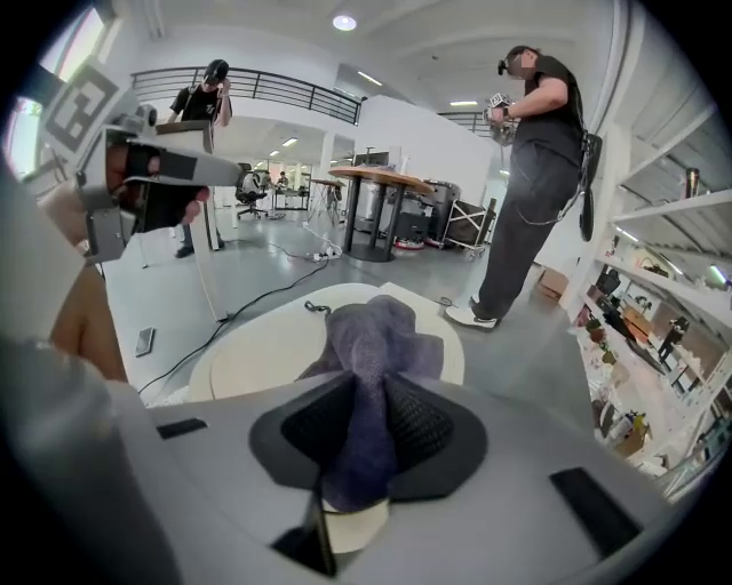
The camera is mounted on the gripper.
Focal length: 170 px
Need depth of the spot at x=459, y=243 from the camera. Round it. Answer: 2.3 m
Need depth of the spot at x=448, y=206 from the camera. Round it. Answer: 2.3 m
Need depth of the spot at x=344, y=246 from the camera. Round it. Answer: 1.7 m
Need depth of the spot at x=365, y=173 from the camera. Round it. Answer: 1.1 m
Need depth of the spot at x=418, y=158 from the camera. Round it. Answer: 3.1 m
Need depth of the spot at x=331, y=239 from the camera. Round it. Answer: 2.0 m
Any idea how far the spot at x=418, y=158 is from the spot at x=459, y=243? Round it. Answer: 2.3 m
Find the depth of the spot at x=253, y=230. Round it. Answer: 2.1 m
